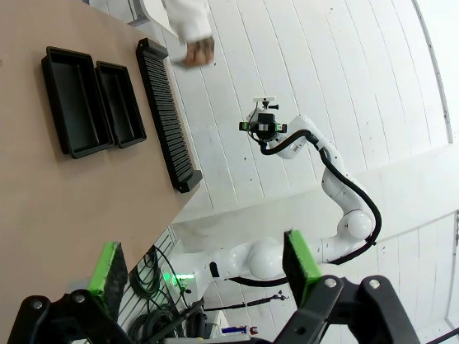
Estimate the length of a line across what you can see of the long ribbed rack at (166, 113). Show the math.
True size ~ 47.9 cm
Opposite edges: (146, 38), (189, 191)
Apparent size = sqrt((189 - 146)**2 + (191 - 38)**2) = 159 px
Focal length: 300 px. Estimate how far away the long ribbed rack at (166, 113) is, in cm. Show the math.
Distance = focal length * true size / apparent size = 300 * 47.9 / 159 = 90.4 cm
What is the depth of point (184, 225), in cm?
212.7
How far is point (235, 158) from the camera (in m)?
2.073
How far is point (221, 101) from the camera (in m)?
2.055
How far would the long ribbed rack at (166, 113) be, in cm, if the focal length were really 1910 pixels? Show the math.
Distance = focal length * true size / apparent size = 1910 * 47.9 / 159 = 575.4 cm
